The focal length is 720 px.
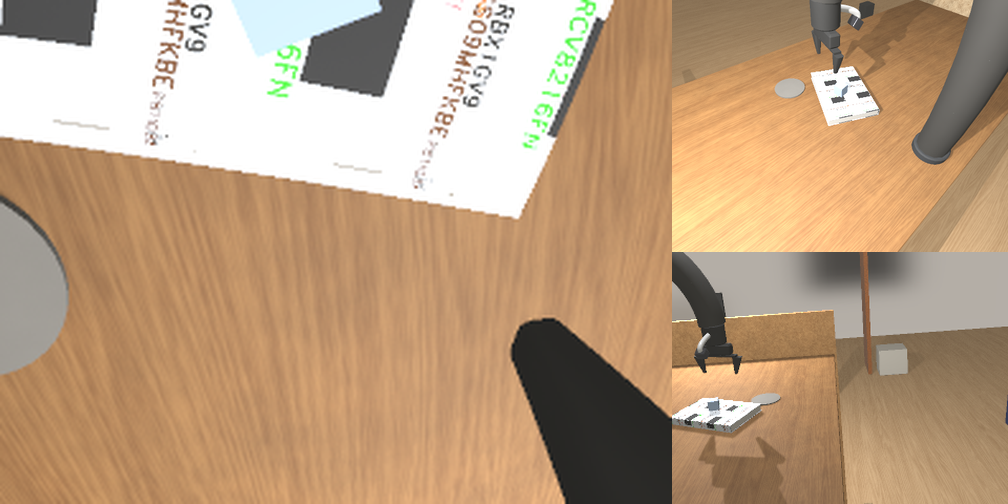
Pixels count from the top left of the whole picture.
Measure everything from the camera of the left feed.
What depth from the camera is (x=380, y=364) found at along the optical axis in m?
0.297

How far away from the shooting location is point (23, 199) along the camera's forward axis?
21.8cm

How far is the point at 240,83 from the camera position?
0.611ft

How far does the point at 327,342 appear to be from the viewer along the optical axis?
0.928 ft

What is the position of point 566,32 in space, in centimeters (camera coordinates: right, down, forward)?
(6.9, -6.2, 19.5)

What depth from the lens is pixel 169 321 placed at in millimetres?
262

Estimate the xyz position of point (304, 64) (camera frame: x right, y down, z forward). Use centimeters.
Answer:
(-0.8, -5.0, 18.7)

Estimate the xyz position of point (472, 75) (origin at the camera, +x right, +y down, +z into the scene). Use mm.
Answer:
(40, -49, 198)

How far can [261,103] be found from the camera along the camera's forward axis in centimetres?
19.1

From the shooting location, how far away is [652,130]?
0.820ft

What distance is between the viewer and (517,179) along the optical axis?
223 mm

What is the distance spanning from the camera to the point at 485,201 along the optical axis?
226mm
